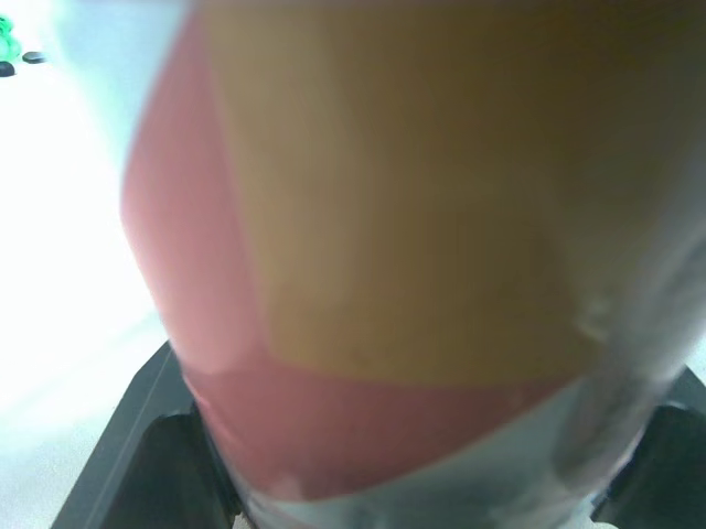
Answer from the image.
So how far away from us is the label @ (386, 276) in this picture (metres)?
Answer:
The label @ (386, 276) sits about 0.049 m away.
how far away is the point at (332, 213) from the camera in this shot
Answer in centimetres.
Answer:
Roughly 4.7 cm from the viewpoint.
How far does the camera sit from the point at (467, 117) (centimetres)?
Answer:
About 4.3 cm from the camera.
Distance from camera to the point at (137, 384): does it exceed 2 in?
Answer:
Yes
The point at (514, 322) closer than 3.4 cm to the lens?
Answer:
No
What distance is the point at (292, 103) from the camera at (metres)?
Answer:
Around 0.044 m.
